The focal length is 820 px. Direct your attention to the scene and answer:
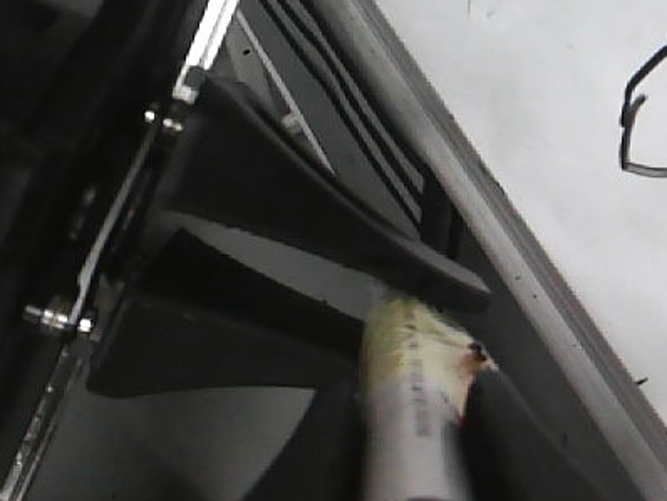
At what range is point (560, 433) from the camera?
281mm

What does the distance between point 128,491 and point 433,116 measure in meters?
0.980

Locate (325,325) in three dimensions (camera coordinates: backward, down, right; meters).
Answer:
(-0.175, 0.016, -0.001)

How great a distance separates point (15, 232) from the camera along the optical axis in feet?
0.461

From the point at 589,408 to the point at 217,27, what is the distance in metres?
0.173

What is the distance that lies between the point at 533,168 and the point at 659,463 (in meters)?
0.101

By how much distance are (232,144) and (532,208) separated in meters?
0.152

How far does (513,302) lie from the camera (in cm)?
28.9

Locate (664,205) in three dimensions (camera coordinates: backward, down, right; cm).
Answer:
(-23.4, -1.3, 9.7)

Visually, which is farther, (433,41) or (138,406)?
(138,406)

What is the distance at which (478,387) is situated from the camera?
106 millimetres

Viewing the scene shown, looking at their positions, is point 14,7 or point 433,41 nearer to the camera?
point 14,7

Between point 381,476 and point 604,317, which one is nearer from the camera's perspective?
point 381,476

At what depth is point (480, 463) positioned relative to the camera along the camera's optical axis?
0.095m

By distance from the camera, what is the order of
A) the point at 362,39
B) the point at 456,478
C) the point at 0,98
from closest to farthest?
the point at 456,478 → the point at 0,98 → the point at 362,39

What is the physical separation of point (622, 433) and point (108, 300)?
0.171 metres

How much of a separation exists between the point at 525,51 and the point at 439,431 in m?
0.192

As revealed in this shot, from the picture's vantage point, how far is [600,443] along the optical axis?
0.874ft

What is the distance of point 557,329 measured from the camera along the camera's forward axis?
0.880 feet

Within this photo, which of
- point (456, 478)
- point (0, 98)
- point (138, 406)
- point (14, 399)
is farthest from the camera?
point (138, 406)

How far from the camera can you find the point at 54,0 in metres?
0.148

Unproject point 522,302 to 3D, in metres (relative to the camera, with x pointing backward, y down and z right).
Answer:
(-0.278, 0.018, 0.065)

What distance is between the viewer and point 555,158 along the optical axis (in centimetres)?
26.3
